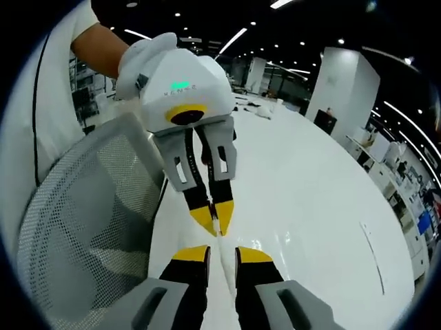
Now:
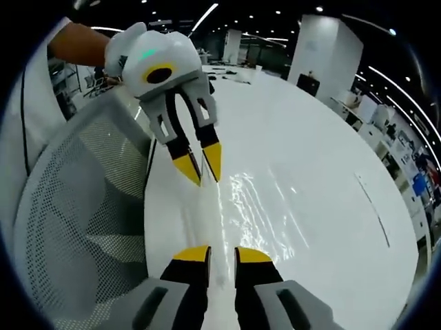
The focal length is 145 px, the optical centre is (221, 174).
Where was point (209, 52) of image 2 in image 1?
[234, 78]
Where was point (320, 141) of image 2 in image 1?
[331, 187]
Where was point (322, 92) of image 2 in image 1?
[338, 130]
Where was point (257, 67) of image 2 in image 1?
[278, 100]
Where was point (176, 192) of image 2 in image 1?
[184, 228]
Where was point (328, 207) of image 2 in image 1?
[327, 257]
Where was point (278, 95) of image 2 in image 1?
[295, 134]
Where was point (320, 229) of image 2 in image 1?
[316, 278]
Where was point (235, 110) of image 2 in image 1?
[252, 148]
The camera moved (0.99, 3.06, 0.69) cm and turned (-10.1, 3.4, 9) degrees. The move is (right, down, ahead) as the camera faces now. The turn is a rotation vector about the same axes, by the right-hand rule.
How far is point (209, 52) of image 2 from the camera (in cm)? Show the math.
Same point in image 1: (234, 78)
Lens distortion: too large to triangulate
Depth ~ 356.4 cm
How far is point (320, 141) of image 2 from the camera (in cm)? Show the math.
Same point in image 1: (331, 187)
Lens distortion: too large to triangulate
Depth ~ 42.0 cm
